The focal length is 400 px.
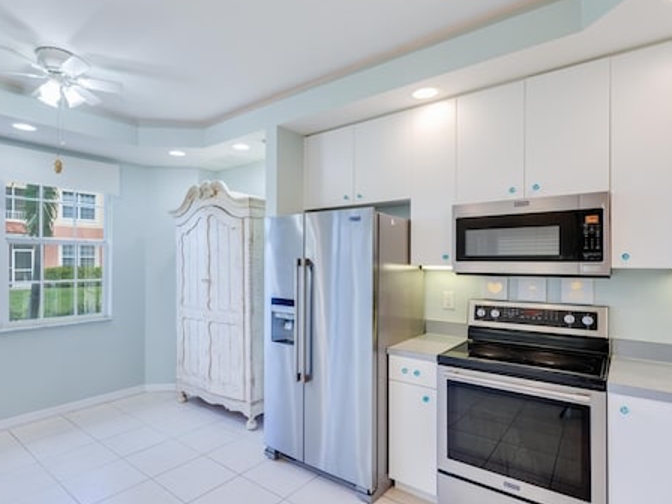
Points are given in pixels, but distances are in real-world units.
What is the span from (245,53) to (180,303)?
2422mm

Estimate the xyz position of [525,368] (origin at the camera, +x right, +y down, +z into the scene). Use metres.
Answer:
(0.89, 0.55, 2.02)

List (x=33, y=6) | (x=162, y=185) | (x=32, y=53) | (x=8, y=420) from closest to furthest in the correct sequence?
(x=33, y=6) < (x=32, y=53) < (x=8, y=420) < (x=162, y=185)

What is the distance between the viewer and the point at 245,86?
107 inches

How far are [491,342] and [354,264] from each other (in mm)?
963

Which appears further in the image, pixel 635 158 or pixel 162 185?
pixel 162 185

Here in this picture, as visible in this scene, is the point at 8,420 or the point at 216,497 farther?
the point at 8,420

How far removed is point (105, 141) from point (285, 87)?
1.64 m

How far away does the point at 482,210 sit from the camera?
2.37m

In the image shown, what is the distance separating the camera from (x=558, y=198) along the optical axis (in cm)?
216

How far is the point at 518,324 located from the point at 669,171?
1.04m

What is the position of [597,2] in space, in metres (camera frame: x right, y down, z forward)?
(1.06, -1.03, 1.77)

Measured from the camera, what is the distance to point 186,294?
145 inches

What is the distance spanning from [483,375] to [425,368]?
1.06 ft

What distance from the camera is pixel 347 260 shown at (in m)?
2.41

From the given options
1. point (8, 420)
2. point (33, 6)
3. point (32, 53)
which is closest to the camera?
point (33, 6)

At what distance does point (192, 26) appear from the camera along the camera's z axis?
1973 mm

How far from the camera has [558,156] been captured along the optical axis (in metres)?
2.18

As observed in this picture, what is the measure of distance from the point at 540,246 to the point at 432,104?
107 cm

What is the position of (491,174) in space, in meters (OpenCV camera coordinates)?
(0.85, -0.43, 2.36)

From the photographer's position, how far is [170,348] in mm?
4040

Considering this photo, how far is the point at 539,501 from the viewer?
6.50ft

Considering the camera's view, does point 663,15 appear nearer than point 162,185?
Yes
